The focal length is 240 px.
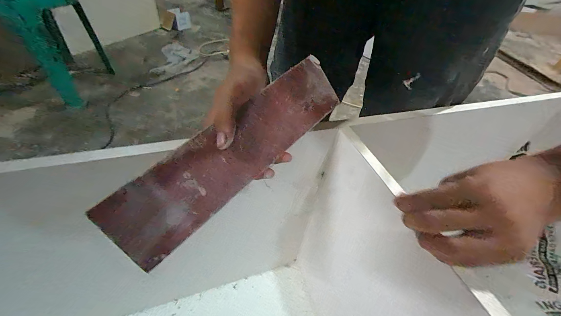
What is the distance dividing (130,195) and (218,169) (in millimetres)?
82

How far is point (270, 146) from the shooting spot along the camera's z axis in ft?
0.925

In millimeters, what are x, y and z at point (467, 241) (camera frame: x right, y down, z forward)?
(152, 67, 194)

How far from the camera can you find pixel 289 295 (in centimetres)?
61.5

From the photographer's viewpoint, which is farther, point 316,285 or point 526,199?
point 316,285

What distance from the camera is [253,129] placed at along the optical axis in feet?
0.889

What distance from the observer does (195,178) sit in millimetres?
241

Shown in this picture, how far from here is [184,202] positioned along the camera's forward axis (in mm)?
236

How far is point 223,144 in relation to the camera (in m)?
0.235

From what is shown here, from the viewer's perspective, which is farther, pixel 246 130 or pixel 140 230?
pixel 246 130

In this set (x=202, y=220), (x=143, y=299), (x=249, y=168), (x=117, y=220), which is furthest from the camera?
(x=143, y=299)

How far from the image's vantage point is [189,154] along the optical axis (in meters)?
0.238

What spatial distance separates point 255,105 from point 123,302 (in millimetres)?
564

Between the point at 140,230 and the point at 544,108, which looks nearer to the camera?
the point at 140,230

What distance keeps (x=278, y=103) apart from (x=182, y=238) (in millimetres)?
180

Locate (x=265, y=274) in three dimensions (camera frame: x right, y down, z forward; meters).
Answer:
(-0.041, 0.311, 0.641)

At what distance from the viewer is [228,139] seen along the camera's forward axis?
236 mm

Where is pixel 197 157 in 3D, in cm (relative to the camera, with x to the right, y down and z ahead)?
(-8.4, -0.1, 24.2)

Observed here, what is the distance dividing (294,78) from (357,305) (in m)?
0.571

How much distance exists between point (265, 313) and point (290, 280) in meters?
0.100

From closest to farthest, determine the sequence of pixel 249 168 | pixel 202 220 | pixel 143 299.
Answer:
pixel 202 220 < pixel 249 168 < pixel 143 299

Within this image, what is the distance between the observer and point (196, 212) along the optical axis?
0.791ft

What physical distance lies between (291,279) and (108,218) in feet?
1.774
